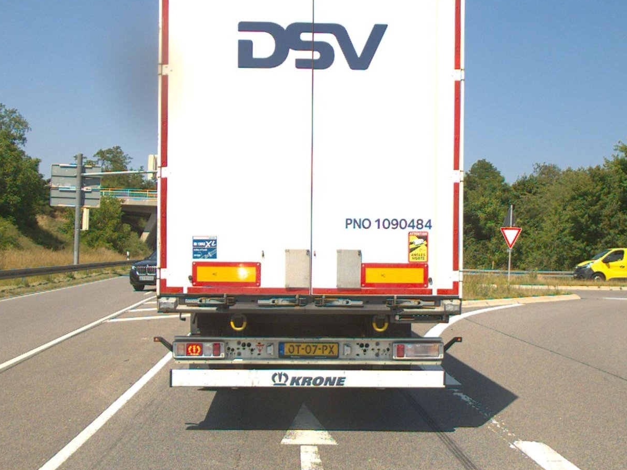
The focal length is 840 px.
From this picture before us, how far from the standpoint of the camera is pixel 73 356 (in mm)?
12017

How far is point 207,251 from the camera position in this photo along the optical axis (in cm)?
734

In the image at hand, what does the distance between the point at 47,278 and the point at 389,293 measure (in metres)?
30.2

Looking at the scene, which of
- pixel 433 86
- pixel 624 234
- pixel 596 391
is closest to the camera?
pixel 433 86

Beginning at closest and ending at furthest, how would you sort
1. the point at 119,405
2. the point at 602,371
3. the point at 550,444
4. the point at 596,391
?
the point at 550,444
the point at 119,405
the point at 596,391
the point at 602,371

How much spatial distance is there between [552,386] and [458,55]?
4569 millimetres

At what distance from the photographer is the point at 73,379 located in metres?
9.88

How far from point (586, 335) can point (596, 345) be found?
6.43 feet

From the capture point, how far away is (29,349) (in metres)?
12.8

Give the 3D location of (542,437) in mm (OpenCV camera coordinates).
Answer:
(1948, 1639, 7116)

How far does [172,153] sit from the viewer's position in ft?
23.2

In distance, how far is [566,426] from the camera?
774 centimetres

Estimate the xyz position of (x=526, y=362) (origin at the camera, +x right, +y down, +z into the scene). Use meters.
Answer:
(3.10, 1.77, 12.19)

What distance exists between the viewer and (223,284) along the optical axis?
6.91 metres

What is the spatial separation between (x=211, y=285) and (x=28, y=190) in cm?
6802

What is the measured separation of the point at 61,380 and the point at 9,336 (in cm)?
547

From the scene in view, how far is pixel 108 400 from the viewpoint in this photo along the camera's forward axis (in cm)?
865

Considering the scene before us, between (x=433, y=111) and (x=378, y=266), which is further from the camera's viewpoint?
(x=433, y=111)

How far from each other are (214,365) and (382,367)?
1858 millimetres

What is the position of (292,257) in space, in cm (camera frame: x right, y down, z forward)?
(-18, 19, 727)

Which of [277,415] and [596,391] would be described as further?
[596,391]

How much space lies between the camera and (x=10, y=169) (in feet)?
228

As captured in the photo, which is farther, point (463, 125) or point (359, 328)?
point (359, 328)
